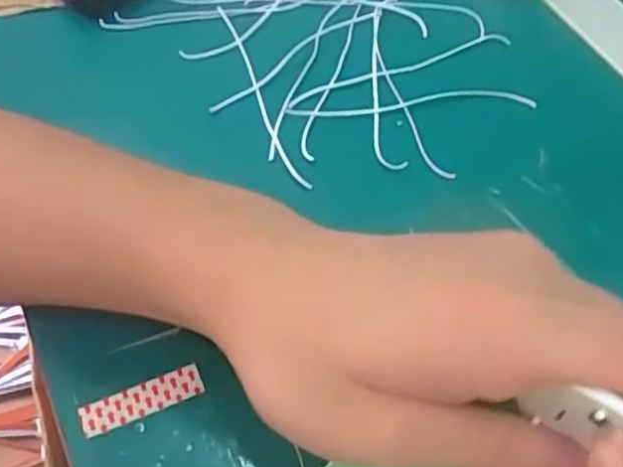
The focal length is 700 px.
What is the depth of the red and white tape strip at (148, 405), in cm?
25.3
